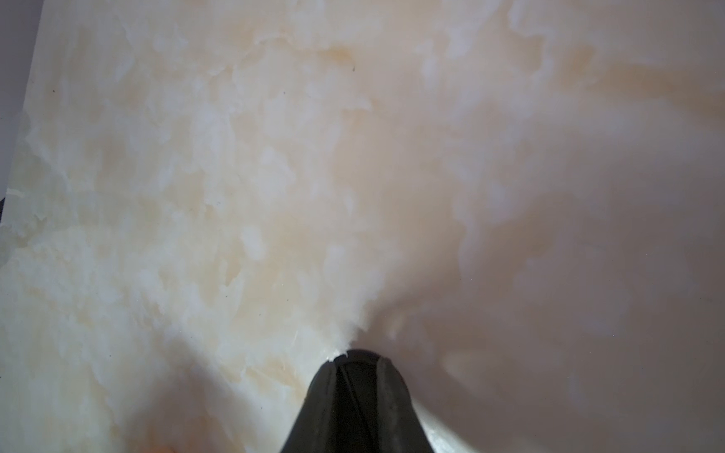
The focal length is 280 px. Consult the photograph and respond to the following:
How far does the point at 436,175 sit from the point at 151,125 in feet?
0.561

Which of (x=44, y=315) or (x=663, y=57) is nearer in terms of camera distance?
(x=663, y=57)

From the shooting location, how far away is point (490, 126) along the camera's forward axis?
3.49 inches

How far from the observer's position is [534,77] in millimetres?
84

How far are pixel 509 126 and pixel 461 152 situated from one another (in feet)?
0.050

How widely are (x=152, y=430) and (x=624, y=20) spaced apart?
26.6 cm

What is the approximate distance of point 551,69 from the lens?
0.269 feet

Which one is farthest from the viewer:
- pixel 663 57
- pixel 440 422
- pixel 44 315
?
pixel 44 315

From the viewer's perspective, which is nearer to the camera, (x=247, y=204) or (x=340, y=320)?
(x=340, y=320)

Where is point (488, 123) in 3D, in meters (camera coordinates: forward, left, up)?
(0.089, -0.040, 0.030)

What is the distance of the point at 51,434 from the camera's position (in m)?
0.220

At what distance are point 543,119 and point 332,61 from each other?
79 millimetres

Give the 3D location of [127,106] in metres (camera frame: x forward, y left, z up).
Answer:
(0.174, 0.151, 0.072)

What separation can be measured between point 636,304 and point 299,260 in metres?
0.108

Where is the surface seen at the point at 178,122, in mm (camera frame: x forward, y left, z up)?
(153, 104, 54)

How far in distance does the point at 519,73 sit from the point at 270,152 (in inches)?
3.90

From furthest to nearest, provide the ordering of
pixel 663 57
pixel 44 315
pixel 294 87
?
pixel 44 315 > pixel 294 87 > pixel 663 57

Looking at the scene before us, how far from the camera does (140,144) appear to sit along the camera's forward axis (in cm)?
16.8

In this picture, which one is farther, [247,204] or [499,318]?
[247,204]

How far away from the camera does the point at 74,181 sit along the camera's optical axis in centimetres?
20.5

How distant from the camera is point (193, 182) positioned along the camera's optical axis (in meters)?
0.148

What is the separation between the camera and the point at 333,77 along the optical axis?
0.367 ft

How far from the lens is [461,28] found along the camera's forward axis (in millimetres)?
92
